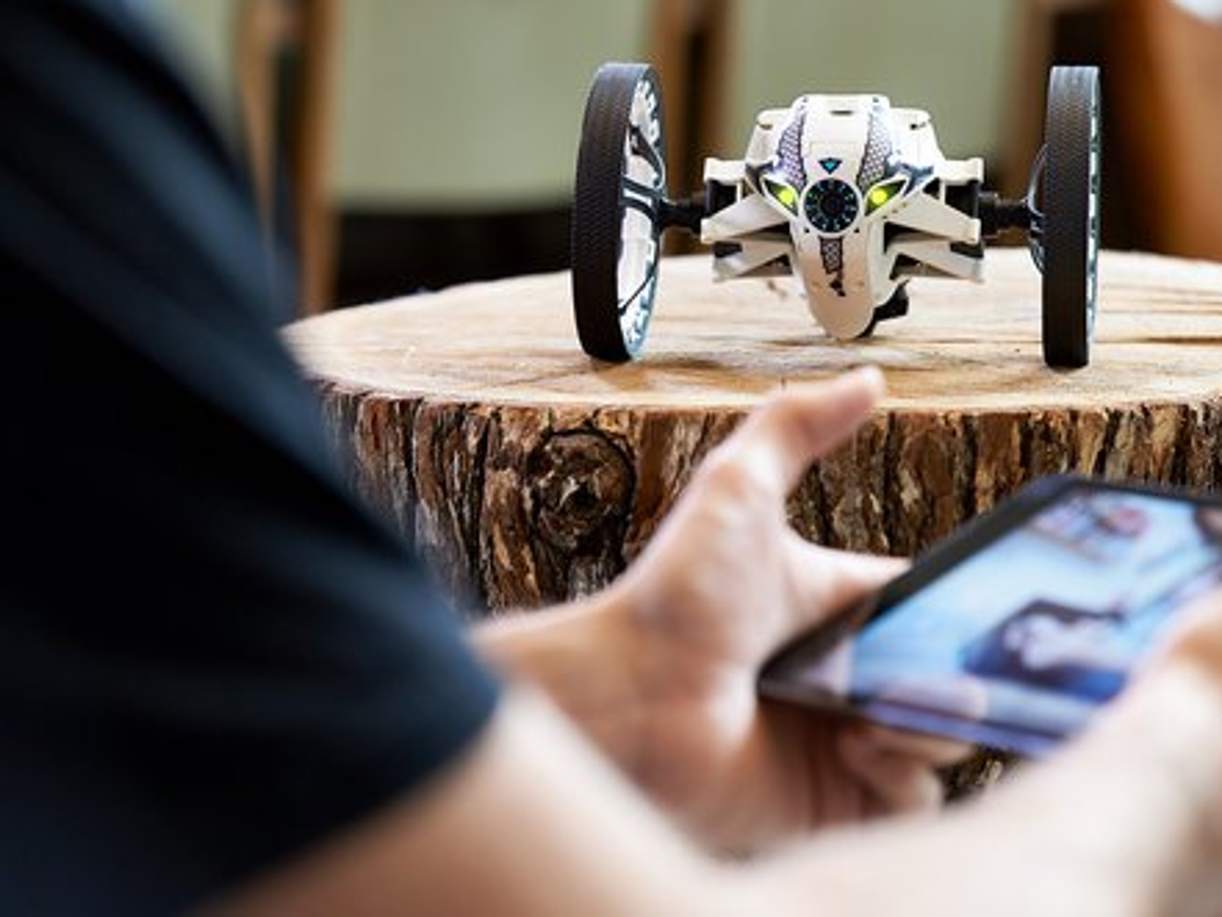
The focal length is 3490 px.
the tablet at (1076,605) distance from viewpoint	85.7 cm
nearest to cam (the spot at (904,655)|the robot toy at (827,209))	The spot at (904,655)
estimated depth of the spot at (760,231)	122.1 cm
measured depth of the spot at (1156,735)	77.6 cm
